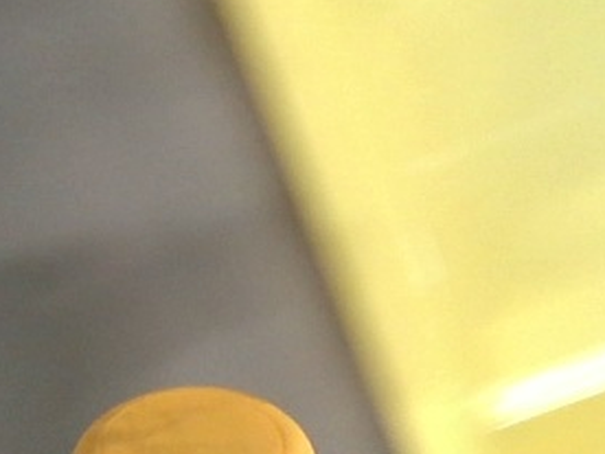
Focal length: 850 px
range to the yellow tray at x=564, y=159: 25.0cm
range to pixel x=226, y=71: 21.5cm
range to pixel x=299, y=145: 20.2cm
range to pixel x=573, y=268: 27.1cm
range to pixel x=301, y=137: 20.1cm
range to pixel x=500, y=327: 27.7cm
